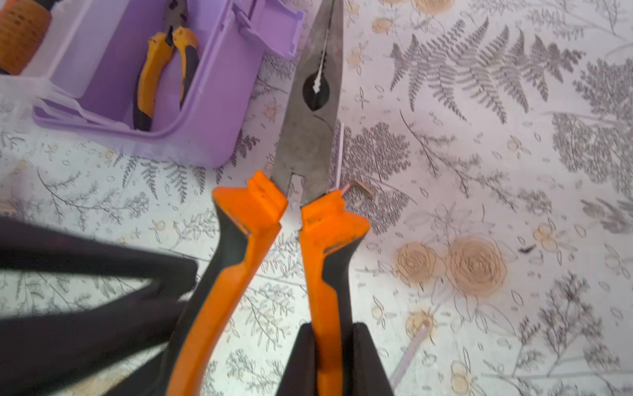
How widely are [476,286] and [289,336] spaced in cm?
13.9

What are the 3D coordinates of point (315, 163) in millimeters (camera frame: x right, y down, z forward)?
(0, -10, 86)

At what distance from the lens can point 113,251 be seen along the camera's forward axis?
100 mm

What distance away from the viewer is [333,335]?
0.084m

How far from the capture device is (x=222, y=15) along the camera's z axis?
0.700 feet

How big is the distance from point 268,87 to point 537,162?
0.242m

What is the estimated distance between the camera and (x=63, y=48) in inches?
7.99

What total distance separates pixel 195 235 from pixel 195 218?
0.015 meters

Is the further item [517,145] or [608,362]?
[517,145]

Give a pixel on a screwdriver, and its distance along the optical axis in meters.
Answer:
[8, 36], 0.230 meters

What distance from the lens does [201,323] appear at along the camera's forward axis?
0.265ft

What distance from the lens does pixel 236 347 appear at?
8.71 inches

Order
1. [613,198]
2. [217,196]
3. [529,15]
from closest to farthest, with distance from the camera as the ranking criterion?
1. [217,196]
2. [613,198]
3. [529,15]

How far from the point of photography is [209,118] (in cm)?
21.6

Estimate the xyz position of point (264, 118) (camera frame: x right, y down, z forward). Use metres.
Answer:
(-0.050, -0.072, 0.269)

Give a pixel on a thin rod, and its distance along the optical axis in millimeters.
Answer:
(408, 353), 191 millimeters

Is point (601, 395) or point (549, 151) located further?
point (549, 151)

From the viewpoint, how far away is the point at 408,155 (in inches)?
8.84

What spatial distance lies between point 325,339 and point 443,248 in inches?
5.85
